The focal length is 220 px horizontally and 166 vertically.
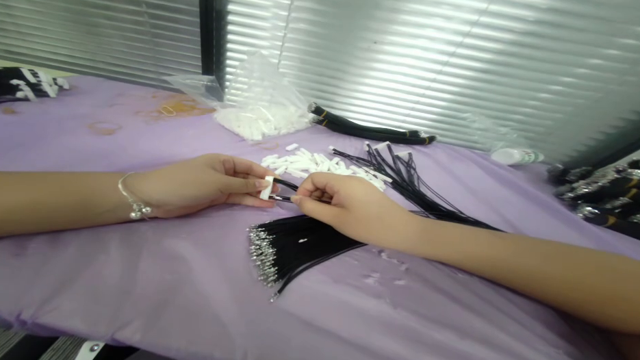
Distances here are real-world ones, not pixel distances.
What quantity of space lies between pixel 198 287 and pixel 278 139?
1.091ft

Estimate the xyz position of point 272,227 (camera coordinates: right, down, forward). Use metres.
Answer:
(-0.046, 0.061, 0.201)

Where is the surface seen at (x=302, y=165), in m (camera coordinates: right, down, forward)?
(-0.028, -0.030, 0.329)

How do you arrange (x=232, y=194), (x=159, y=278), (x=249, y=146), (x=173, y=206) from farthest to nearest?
1. (x=249, y=146)
2. (x=232, y=194)
3. (x=173, y=206)
4. (x=159, y=278)

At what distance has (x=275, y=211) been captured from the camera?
0.227 m

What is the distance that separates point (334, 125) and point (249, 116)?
0.207 meters

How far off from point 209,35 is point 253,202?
0.541 meters

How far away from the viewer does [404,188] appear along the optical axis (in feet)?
1.137

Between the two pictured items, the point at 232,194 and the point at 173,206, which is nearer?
the point at 173,206

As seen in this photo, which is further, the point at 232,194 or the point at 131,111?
the point at 131,111

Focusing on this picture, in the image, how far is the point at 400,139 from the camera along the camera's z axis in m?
0.593

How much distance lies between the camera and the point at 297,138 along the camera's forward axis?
1.416 feet

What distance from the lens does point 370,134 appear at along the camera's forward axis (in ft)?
1.837

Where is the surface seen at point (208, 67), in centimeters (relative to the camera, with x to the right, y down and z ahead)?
(-27.6, -37.2, 49.6)

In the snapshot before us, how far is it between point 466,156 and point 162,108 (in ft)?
2.280

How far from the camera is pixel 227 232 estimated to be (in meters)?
0.183

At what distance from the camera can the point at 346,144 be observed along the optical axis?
47.3 centimetres

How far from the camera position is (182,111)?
0.424m

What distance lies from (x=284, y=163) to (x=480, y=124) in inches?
20.85

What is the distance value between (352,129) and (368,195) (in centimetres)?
39.6

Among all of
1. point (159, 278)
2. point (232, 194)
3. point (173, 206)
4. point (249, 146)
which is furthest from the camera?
point (249, 146)

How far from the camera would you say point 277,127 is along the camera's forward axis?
0.436 m
